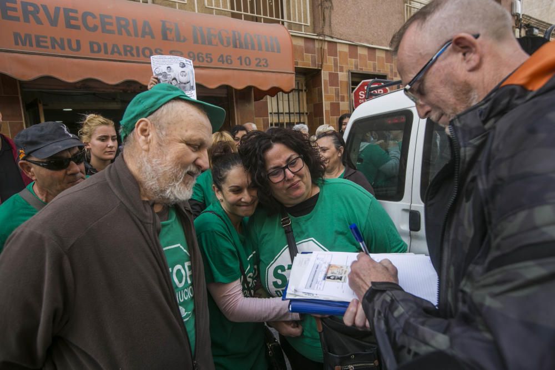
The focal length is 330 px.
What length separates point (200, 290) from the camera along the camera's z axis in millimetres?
1381

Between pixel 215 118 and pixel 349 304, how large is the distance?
3.20ft

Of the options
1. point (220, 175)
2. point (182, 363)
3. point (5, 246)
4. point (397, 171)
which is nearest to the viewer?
point (5, 246)

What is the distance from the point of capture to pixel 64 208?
104cm

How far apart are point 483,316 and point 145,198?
1141mm

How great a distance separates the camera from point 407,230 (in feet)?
9.22

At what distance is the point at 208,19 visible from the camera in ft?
17.2

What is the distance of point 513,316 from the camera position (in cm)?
55

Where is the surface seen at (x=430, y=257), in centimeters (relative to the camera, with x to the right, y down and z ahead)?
(50, 24, 109)

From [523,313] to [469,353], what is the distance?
13 cm

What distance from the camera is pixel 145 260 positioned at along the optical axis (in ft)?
3.68

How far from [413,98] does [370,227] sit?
767 millimetres

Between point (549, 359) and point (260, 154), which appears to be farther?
point (260, 154)

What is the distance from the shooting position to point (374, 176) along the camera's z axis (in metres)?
3.44

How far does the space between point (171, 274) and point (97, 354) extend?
1.16ft

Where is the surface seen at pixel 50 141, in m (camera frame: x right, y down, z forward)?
(-1.31, -0.25, 1.92)

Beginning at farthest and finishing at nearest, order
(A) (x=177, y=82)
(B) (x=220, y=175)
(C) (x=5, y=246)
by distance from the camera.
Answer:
(A) (x=177, y=82)
(B) (x=220, y=175)
(C) (x=5, y=246)

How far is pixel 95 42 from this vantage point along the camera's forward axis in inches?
167

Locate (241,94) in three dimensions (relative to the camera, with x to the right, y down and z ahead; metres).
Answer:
(-0.70, -1.79, 6.53)

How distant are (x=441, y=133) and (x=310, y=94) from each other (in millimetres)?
5856

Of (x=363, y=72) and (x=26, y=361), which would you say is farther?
(x=363, y=72)

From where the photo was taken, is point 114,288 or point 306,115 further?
point 306,115

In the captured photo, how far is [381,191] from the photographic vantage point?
3248 millimetres
